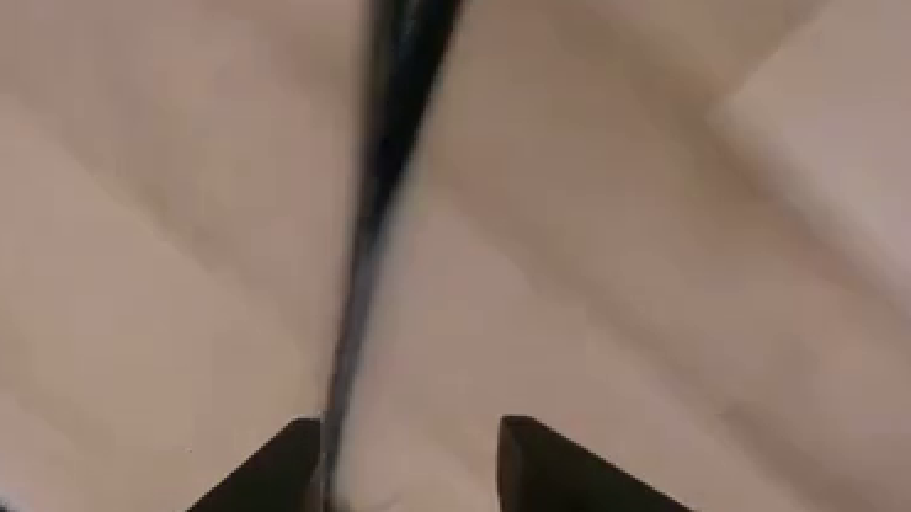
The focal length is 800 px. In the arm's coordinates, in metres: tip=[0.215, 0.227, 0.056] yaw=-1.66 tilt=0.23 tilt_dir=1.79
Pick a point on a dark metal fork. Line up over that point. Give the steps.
Dark metal fork: pixel (387, 183)
Where the gripper would land: (462, 275)
Offset right in the image ≈ -0.016 m
Offset up in the image ≈ 0.019 m
Image right, in the arm's axes = (cos(yaw), sin(yaw)) = (cos(-1.66), sin(-1.66)) = (-0.089, -0.996)
Image up, in the arm's axes = (-sin(yaw), cos(yaw)) = (0.996, -0.089)
Move = offset right · image right + offset up · image up = -0.016 · (-0.089, -0.996) + 0.019 · (0.996, -0.089) = (0.020, 0.014) m
Target = tip + move = (0.215, 0.227) + (0.020, 0.014) = (0.235, 0.241) m
Length of the move = √(0.020² + 0.014²) = 0.024 m
Lined up before the move (within 0.02 m)? 0.024 ≥ 0.02, so no
